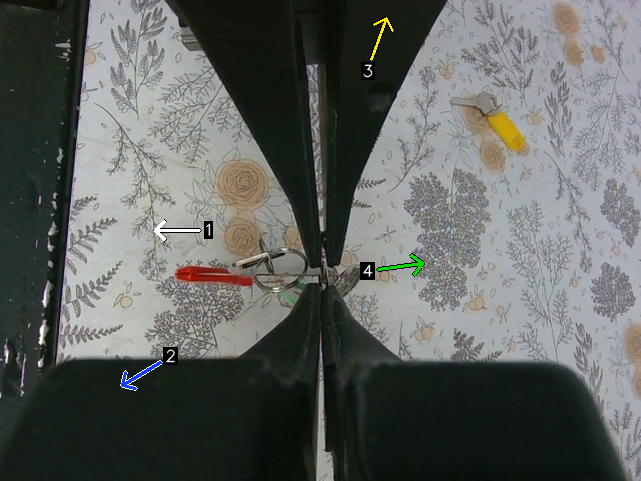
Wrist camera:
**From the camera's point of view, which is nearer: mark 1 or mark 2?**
Mark 2, by the look of it.

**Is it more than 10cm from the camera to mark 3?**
Nope.

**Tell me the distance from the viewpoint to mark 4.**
The depth is 33.4cm.

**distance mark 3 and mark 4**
It comes to 27.4cm.

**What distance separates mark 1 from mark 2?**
Roughly 26.0cm.

